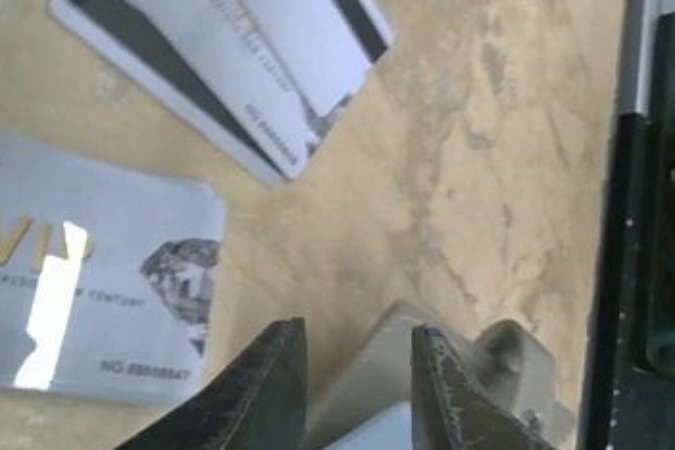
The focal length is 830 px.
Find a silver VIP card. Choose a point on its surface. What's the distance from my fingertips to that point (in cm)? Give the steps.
Where the fingertips would meet: at (354, 339), depth ≈ 14.8 cm
Silver VIP card: at (31, 258), depth ≈ 19.0 cm
Ahead = object depth - fingertip depth = 19.0 - 14.8 = 4.2 cm
Right of the fingertips ≈ -7.7 cm
Down from the fingertips ≈ -1.1 cm
Straight-line distance = √(ahead² + right² + down²) = √(4.2² + (-7.7)² + (-1.1)²) = 8.8 cm
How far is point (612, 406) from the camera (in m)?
0.38
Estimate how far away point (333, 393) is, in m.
0.23
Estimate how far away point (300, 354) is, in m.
0.15
